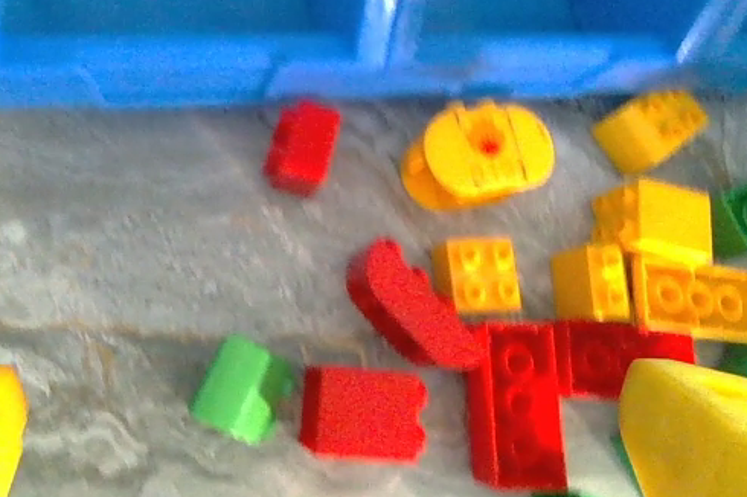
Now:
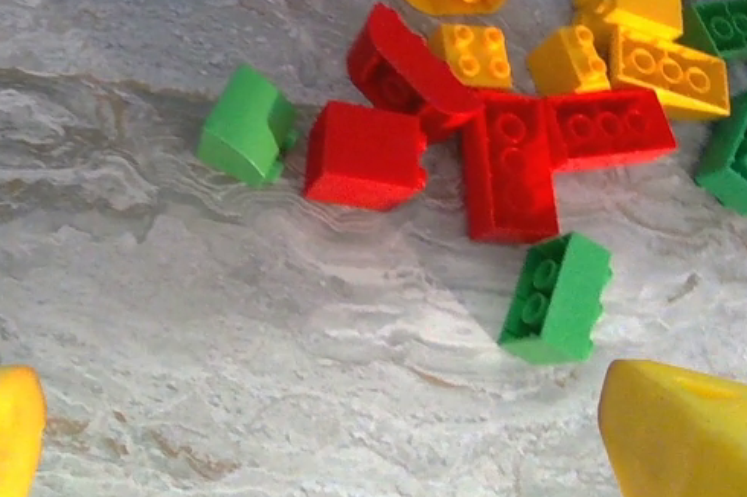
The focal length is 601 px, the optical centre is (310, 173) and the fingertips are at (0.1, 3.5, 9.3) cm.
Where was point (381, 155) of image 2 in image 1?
[375, 422]
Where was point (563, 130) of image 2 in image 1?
[576, 360]
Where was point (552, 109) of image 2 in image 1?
[566, 333]
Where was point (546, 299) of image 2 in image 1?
out of view
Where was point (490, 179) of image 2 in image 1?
[493, 426]
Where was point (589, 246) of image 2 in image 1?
out of view
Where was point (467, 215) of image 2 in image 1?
[471, 453]
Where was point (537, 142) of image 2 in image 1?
[546, 377]
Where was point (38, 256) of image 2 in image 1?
out of view
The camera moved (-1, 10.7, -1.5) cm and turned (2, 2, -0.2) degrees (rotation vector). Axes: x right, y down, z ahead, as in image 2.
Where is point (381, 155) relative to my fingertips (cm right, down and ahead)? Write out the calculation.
In image 1: (375, 422)
Lens distortion: small
With the camera's turn undone = (375, 422) rotated by (-2, -2, 0.2) degrees = (354, 446)
Shift in y = 446 - 155 = 291 px
Pixels from centre = 446 - 173 = 273 px
Depth = (focal length * move down - pixels from centre * move ahead) / shift = (601 * 10.7 - 273 * (-1.5)) / 291 = (6430.7 - (-409.5)) / 291 = 6840.2 / 291 = 23.5 cm
Right of the camera = (x - centre x) * depth / focal length = (381 - 310) * 23.5 / 601 = 2.8 cm
Down from the camera = (y - centre y) * depth / focal length = (155 - 173) * 23.5 / 601 = -0.7 cm
Offset = (right, down, depth) - fingertips = (2.8, -0.7, 23.5) - (0.1, 3.5, 9.3) = (2.7, -4.2, 14.2) cm
Between the fingers? no
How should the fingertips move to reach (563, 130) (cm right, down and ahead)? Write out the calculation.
In image 1: (576, 360)
Lens distortion: small
With the camera's turn undone = (576, 360) rotated by (-2, -2, 0.2) degrees = (553, 381)
Shift in y = 381 - 130 = 251 px
Pixels from centre = 381 - 173 = 208 px
Depth = (focal length * move down - pixels from centre * move ahead) / shift = (601 * 10.7 - 208 * (-1.5)) / 251 = (6430.7 - (-312)) / 251 = 6742.7 / 251 = 26.9 cm
Right of the camera = (x - centre x) * depth / focal length = (563 - 310) * 26.9 / 601 = 11.3 cm
Down from the camera = (y - centre y) * depth / focal length = (130 - 173) * 26.9 / 601 = -1.9 cm
Offset = (right, down, depth) - fingertips = (11.3, -1.9, 26.9) - (0.1, 3.5, 9.3) = (11.2, -5.4, 17.6) cm
Between the fingers? no
